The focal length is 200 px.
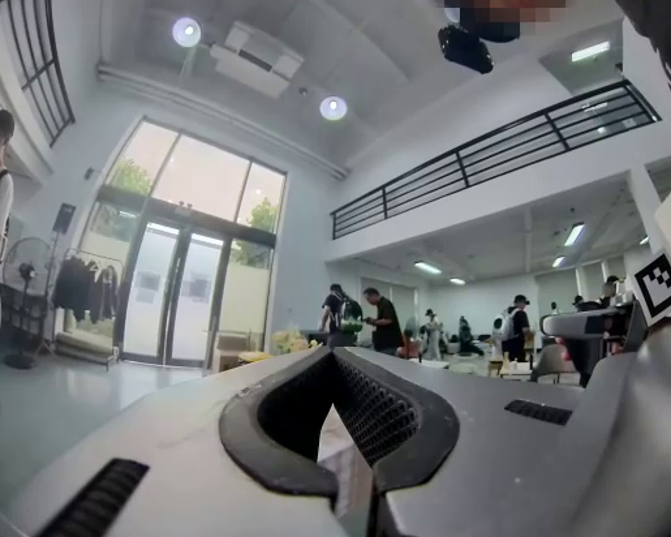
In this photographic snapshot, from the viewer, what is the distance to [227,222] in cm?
324.0

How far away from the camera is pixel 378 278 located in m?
5.582

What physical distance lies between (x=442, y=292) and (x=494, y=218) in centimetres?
517.1

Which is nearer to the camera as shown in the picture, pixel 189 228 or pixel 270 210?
pixel 189 228

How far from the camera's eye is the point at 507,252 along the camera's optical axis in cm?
373.7

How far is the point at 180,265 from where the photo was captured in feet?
8.861

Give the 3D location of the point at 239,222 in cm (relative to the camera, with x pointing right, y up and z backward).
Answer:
(-184.3, 86.9, -344.0)

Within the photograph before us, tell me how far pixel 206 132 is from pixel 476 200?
15.775ft

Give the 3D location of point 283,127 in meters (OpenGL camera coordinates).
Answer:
(-1.192, 3.276, -3.805)

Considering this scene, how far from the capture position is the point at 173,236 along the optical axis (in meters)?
2.663

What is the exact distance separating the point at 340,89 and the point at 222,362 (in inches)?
214.19

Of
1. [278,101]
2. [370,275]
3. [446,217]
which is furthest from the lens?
[370,275]

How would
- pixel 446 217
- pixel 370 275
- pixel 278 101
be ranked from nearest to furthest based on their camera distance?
pixel 446 217 → pixel 278 101 → pixel 370 275

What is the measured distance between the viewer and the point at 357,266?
16.562 feet

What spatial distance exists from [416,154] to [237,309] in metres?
4.293

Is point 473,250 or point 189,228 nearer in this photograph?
point 189,228

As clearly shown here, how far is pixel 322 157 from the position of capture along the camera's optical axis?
4.134 m

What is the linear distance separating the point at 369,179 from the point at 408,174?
3.357 ft

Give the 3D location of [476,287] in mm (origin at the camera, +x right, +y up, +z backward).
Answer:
(4757, -708, -5940)

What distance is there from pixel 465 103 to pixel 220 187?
4.805m

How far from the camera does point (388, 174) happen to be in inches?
141.05

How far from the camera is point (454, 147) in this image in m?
2.606

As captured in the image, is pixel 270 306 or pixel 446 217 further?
pixel 270 306
